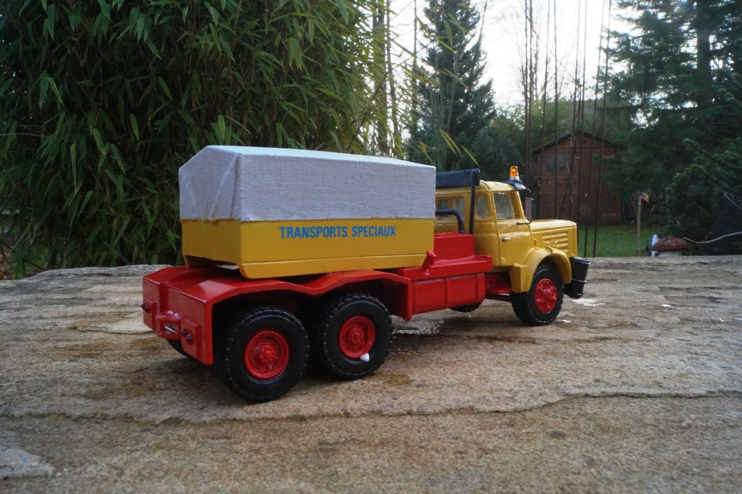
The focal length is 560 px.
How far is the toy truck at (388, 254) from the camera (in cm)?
25.7
